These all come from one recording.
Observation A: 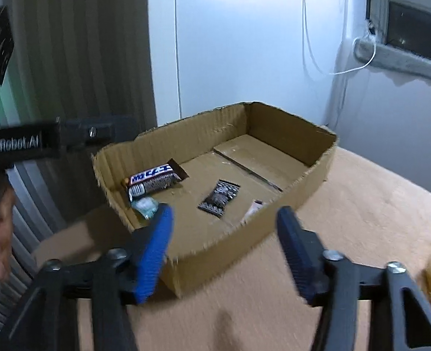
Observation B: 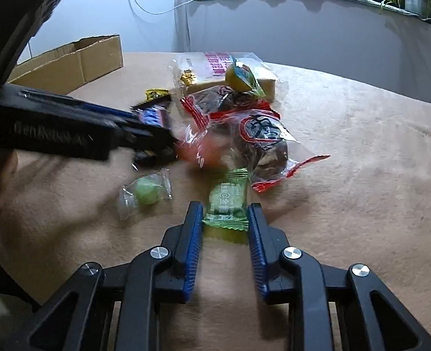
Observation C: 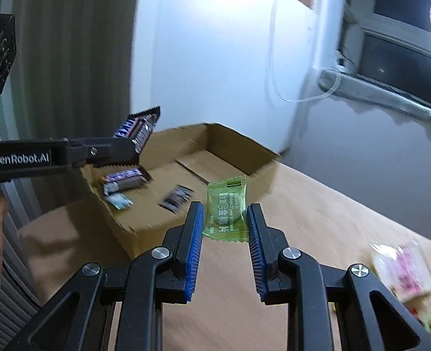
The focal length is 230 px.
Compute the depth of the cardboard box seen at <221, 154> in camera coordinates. ~17.3 in.
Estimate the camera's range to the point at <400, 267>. ~7.5 in.
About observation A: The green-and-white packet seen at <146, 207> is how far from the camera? ~9.4 in.
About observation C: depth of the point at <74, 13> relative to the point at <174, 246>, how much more ~6.9 in.
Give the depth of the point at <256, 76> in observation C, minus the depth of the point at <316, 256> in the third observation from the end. 17.2 in.
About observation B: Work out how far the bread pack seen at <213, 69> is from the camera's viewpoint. ~9.1 in.
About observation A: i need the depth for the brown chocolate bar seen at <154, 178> ~10.2 in.
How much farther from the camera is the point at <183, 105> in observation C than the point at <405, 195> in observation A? 5.6 in.
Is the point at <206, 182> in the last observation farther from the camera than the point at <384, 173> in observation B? Yes.
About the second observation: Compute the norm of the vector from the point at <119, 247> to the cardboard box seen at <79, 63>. ~12.7 in.
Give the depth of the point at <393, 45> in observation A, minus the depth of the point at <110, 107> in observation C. 21.2 in.
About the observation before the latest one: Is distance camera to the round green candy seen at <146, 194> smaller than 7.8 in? Yes.
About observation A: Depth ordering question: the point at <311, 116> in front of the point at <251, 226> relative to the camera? No.
